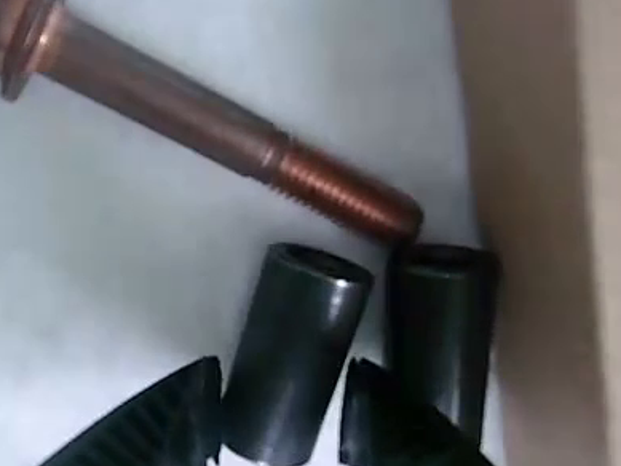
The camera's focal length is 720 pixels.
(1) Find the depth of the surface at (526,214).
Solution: 120 millimetres
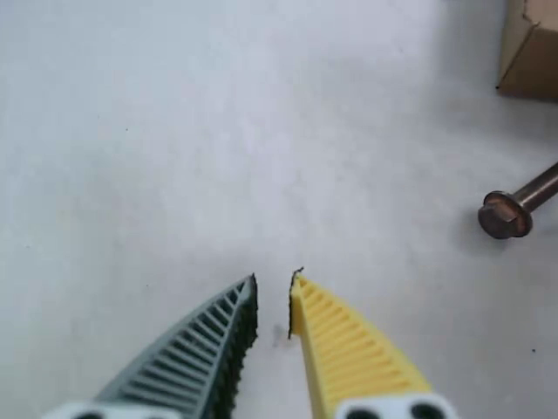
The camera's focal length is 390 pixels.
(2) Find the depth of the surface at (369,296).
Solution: 159 millimetres
